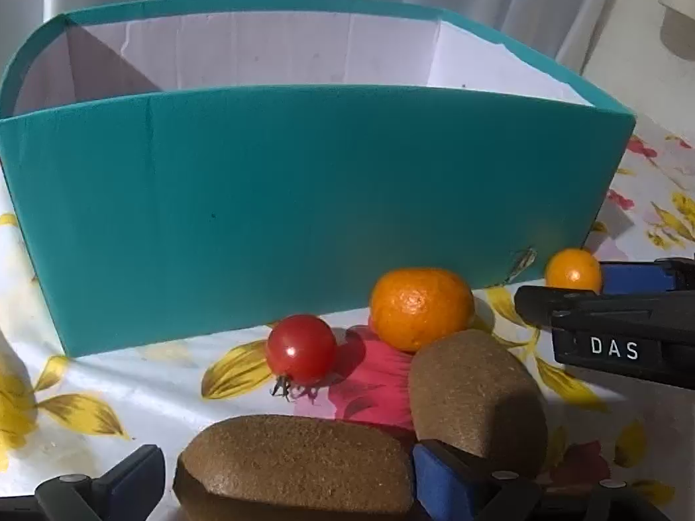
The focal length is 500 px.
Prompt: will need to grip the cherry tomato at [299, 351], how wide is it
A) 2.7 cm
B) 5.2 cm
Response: A

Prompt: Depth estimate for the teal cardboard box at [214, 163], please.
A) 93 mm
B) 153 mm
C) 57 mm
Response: B

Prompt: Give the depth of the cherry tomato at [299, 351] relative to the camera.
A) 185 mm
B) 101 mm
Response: A

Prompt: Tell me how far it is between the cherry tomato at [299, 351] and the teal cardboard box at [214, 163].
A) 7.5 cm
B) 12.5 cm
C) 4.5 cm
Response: A

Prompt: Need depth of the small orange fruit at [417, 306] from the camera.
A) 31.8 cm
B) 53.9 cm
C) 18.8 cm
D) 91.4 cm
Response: C

